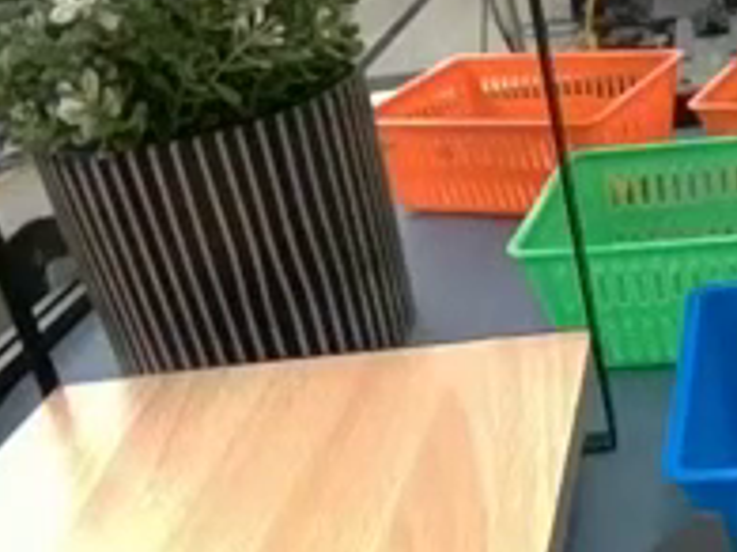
Identify whichever of the point at (481, 141) and the point at (274, 1) lies farther from the camera. Answer: point at (481, 141)
Guess how far the point at (77, 202) is from the lens. Report lengths in m. Leave out the unit. Answer: 0.488
Determine whether the point at (213, 73) is positioned at a distance of less than 0.2 m from the camera. Answer: no
Would the point at (126, 538) be more than 0.8 m from the camera in this shot? Answer: no
For this image, determine the depth of the point at (421, 542). Report lengths in m. Leave out the unit. Answer: 0.328
